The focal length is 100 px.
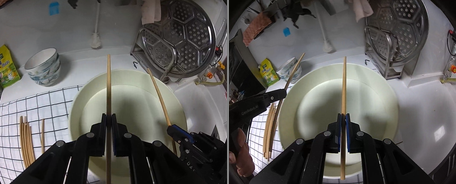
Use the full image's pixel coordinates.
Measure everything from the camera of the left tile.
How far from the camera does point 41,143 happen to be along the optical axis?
6.93 inches

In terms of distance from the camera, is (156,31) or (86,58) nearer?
(156,31)

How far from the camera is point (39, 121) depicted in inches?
8.17

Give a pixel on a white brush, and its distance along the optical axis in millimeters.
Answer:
[95,41], 336 millimeters

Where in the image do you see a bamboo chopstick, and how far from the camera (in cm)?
[108, 83], 15.2 cm

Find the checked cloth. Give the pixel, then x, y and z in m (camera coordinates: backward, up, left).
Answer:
(45, 103), at (-0.237, -0.034, 0.203)

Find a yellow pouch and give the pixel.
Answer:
(4, 66)

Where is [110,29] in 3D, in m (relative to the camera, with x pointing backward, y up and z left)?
(-0.334, 0.250, 0.010)

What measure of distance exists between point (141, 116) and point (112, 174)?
168 mm

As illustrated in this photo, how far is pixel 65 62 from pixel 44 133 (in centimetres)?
28.6

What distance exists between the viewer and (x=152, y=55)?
0.355m

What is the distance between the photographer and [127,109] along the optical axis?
0.855ft

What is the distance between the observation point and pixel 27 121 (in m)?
0.195

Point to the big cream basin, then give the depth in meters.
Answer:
(178,105), 0.236 meters

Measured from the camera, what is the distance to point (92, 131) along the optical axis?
8.7 centimetres

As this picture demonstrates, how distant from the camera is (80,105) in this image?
0.217m

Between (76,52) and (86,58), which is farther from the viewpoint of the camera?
(86,58)

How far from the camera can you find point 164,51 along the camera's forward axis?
11.63 inches

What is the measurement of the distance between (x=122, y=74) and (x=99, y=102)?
0.333 ft

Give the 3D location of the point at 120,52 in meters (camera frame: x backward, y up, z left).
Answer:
(-0.441, 0.189, -0.034)

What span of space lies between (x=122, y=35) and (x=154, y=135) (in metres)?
0.401

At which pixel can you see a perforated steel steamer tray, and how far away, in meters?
(181, 31), 0.211 meters

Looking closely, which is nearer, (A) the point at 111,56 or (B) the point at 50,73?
(B) the point at 50,73
